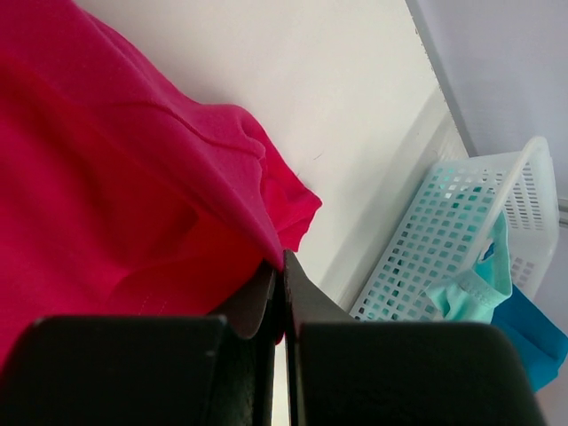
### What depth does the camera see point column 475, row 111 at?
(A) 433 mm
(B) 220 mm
(A) 433 mm

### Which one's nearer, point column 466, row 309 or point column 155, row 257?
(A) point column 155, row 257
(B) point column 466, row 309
(A) point column 155, row 257

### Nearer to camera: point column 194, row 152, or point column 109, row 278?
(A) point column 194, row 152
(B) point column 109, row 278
(A) point column 194, row 152

